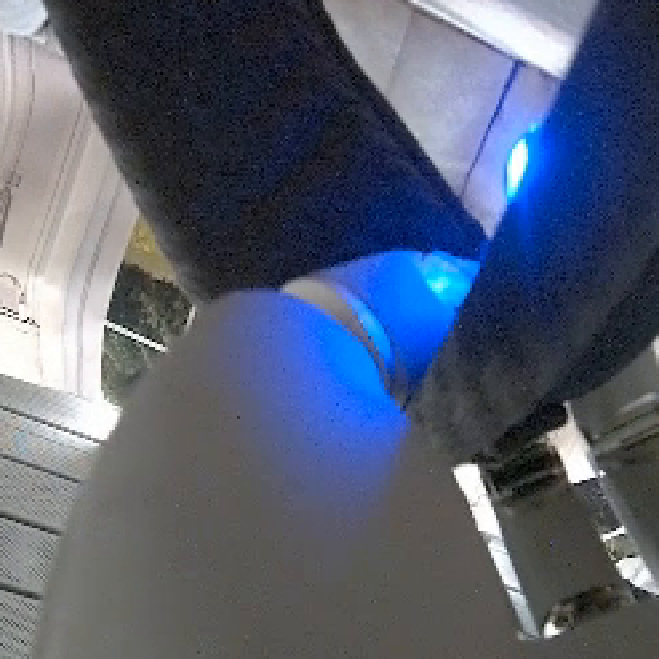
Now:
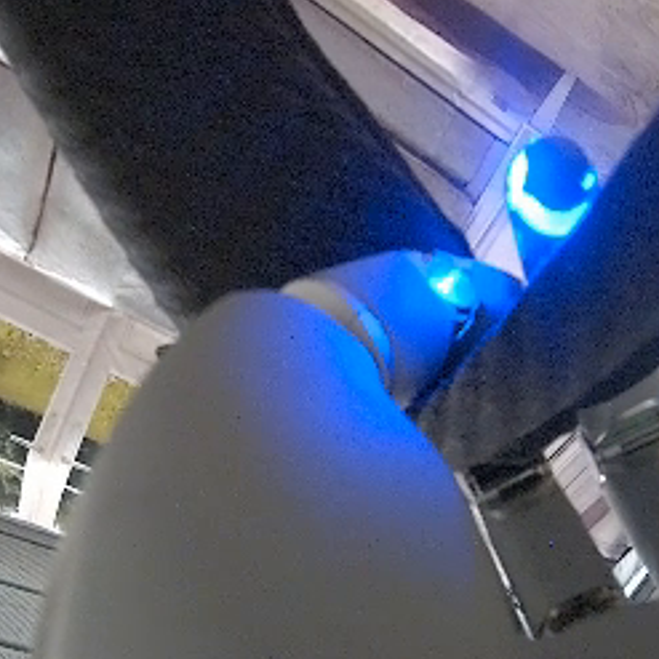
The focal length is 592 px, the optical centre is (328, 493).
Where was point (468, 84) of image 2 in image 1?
out of view
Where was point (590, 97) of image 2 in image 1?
out of view
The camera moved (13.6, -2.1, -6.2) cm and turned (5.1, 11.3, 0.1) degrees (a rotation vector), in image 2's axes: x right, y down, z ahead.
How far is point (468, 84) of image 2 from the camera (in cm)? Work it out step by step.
In image 1: out of view, so can't triangulate
Depth: about 56.1 cm
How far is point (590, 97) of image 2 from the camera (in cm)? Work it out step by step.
In image 1: out of view, so can't triangulate
Depth: about 55.9 cm
